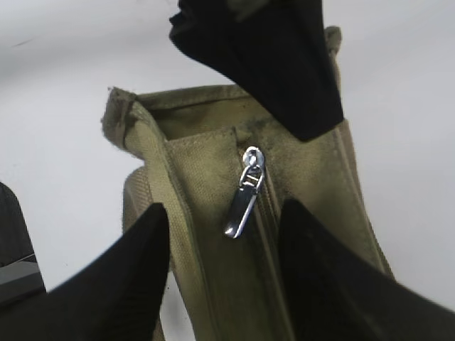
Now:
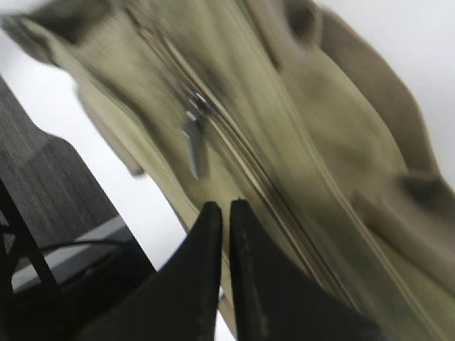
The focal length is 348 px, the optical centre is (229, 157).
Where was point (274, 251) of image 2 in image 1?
on the gripper
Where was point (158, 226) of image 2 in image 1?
hidden
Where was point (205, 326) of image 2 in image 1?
on the gripper
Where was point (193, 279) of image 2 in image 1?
on the gripper
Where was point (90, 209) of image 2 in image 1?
out of view
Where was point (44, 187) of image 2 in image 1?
out of view
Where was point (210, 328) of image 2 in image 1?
on the gripper
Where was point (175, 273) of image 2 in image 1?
on the gripper
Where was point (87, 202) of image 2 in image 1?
out of view
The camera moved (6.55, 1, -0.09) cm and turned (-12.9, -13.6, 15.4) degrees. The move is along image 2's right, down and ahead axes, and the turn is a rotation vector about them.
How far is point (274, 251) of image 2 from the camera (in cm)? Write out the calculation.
In image 1: it moves with the camera, so can't triangulate
Depth: about 8.7 cm
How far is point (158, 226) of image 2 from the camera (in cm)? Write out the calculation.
In image 1: hidden, so can't triangulate
Depth: about 37.2 cm
